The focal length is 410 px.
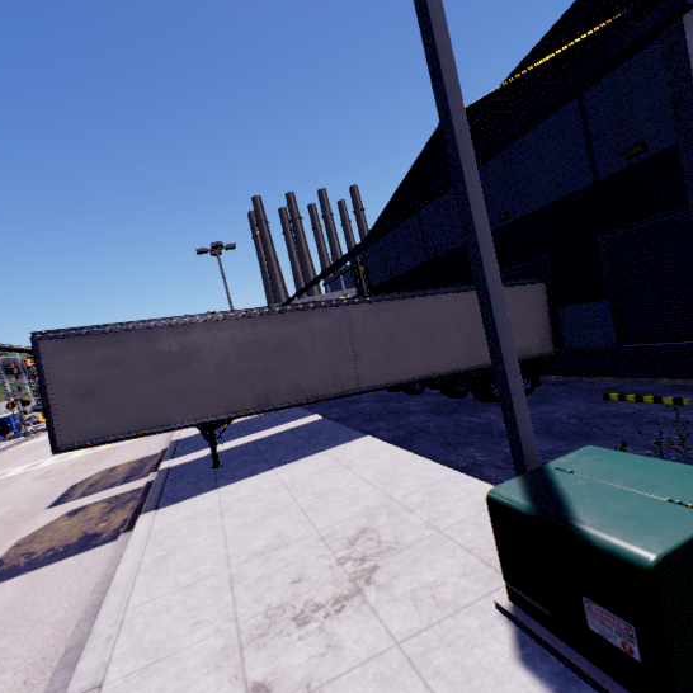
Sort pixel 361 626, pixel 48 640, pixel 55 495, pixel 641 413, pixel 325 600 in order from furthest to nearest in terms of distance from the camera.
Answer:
pixel 55 495, pixel 641 413, pixel 48 640, pixel 325 600, pixel 361 626

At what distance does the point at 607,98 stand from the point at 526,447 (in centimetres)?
1210

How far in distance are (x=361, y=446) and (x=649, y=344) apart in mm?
9139

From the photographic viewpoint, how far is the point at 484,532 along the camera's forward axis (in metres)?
4.67

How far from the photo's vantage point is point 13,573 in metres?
7.54

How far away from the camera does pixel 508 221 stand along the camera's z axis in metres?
15.6

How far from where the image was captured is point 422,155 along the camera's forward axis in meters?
19.6

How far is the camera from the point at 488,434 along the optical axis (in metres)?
10.2

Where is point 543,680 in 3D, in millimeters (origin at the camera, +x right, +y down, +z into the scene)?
(1367, 2320, 2706)

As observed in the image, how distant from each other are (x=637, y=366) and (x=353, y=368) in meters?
8.57

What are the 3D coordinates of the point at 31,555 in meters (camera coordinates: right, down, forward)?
(-6.51, 4.33, 8.25)

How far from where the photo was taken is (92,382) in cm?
967

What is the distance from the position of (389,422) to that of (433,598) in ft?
32.7

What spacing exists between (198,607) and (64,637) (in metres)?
2.10

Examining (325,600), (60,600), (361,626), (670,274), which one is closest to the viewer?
(361,626)

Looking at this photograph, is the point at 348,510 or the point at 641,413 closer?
the point at 348,510

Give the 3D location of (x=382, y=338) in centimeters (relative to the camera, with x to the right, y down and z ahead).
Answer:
(109, -22, 1226)

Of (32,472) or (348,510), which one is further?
(32,472)

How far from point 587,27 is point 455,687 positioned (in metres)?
15.9

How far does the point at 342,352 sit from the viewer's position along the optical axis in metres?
11.8

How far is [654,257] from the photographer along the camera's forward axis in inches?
446

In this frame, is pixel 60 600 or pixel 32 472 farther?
pixel 32 472

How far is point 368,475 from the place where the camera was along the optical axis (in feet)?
24.3
